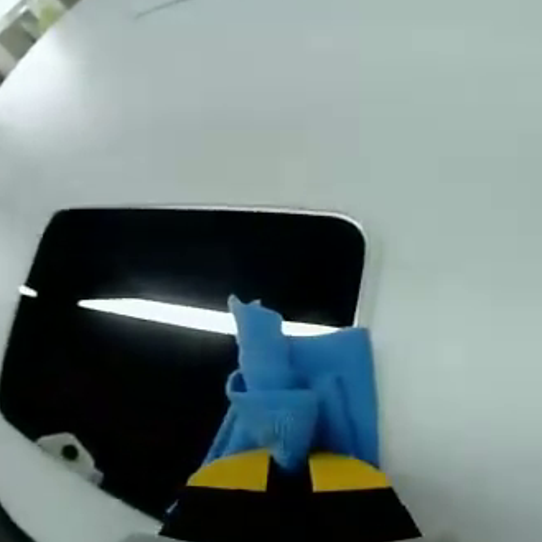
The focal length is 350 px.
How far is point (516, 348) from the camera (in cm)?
12.1
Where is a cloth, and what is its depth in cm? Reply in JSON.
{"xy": [303, 399], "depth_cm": 10.4}
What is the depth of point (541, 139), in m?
0.143
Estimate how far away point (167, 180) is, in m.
0.202
